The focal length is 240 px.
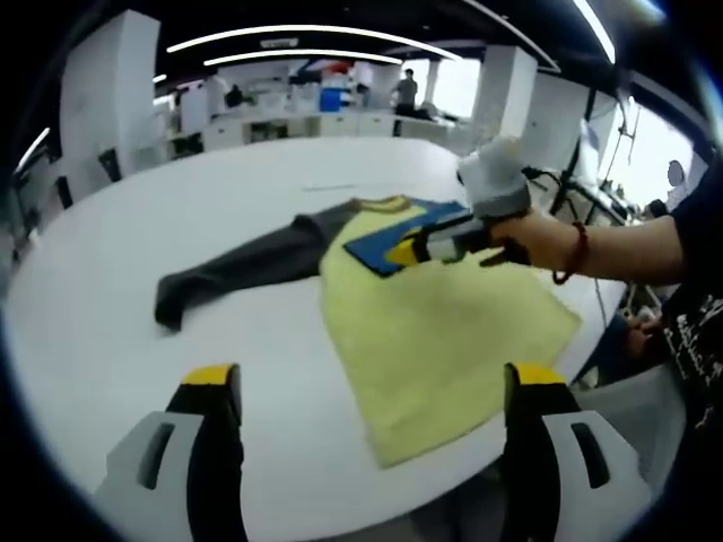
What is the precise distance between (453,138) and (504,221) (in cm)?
257.6

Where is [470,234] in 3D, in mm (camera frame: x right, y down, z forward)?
(101, -33, 228)

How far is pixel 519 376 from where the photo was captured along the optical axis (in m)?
0.081

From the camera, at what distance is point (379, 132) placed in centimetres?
229.4

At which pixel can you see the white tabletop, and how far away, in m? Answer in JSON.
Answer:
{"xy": [170, 226], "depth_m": 0.367}

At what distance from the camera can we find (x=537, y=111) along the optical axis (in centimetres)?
316.4

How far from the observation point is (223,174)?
1.901 feet

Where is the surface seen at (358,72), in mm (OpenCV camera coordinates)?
(-311, -4965, 4685)

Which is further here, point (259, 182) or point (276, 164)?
point (276, 164)

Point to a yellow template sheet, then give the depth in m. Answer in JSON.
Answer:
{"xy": [452, 338], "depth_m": 0.259}

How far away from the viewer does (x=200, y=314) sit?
238 mm

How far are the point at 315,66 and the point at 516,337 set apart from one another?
22.199ft

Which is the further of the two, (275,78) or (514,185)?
(275,78)

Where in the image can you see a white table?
(136, 374)

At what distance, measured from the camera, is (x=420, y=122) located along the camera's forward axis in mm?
2371

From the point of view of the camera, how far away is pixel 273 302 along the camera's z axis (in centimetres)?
27.1

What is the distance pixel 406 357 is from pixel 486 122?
477.9 cm

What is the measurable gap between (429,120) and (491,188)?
9.458 feet

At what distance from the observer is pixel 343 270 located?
32.6 centimetres

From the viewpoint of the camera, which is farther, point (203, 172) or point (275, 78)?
point (275, 78)
